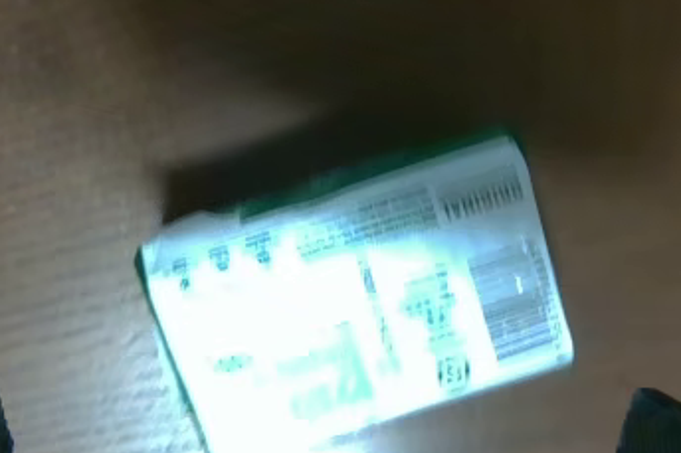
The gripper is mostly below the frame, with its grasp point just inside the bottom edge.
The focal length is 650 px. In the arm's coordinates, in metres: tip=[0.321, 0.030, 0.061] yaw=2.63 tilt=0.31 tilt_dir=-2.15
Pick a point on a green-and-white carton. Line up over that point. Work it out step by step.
Green-and-white carton: at (355, 297)
Spot straight below the gripper: (298, 337)
Error right in the image: about 0.012 m
Error up in the image: about 0.009 m
Image right, in the arm's axes = (cos(yaw), sin(yaw)) = (cos(2.63), sin(2.63)) = (-0.872, 0.490)
Image up, in the arm's axes = (-sin(yaw), cos(yaw)) = (-0.490, -0.872)
Move = error right * image right + error up * image up = 0.012 * (-0.872, 0.490) + 0.009 * (-0.490, -0.872) = (-0.015, -0.002) m
New position = tip + move = (0.321, 0.030) + (-0.015, -0.002) = (0.306, 0.028) m
Length of the move = sqrt((-0.015)^2 + (-0.002)^2) = 0.015 m
Already lined up (within 0.02 m)? 0.015 < 0.02, so yes
